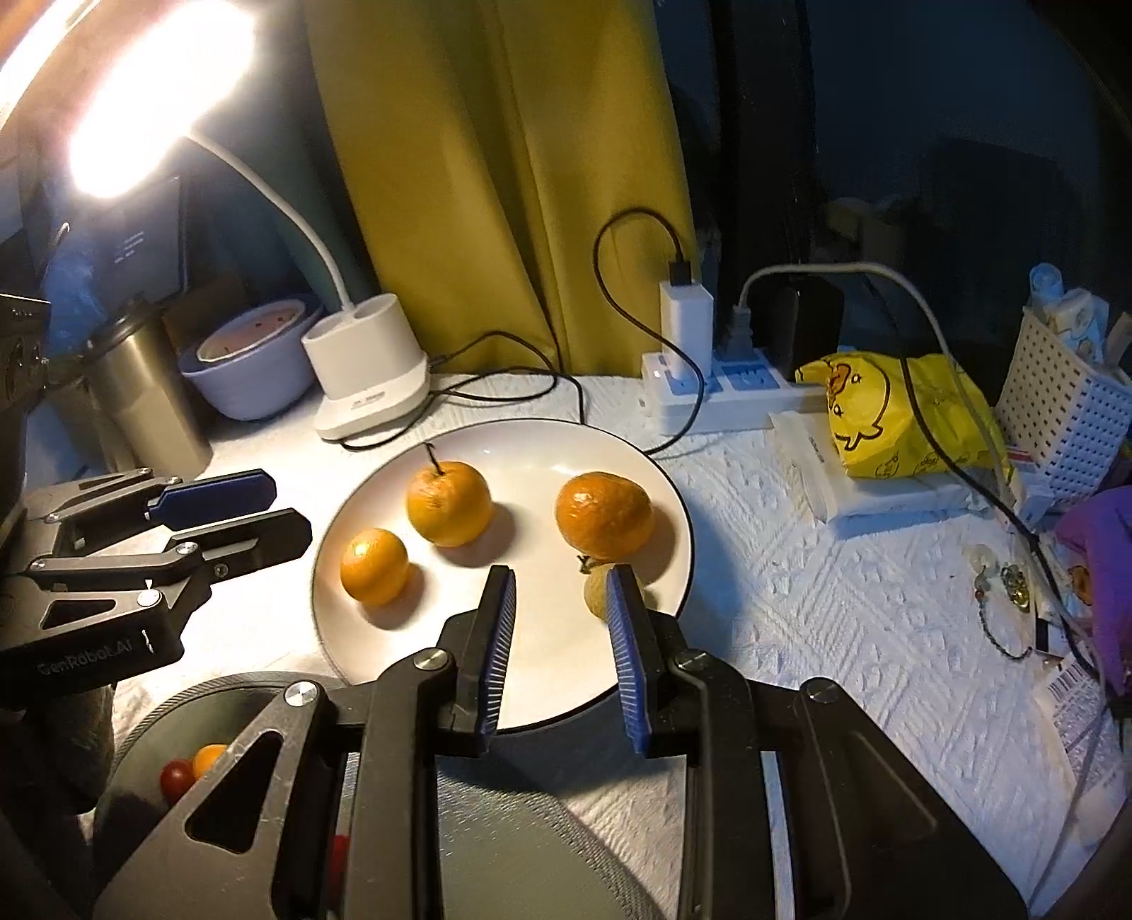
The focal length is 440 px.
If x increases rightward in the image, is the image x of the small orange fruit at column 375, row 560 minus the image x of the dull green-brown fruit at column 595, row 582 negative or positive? negative
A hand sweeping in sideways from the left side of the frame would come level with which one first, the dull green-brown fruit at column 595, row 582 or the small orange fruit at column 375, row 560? the small orange fruit
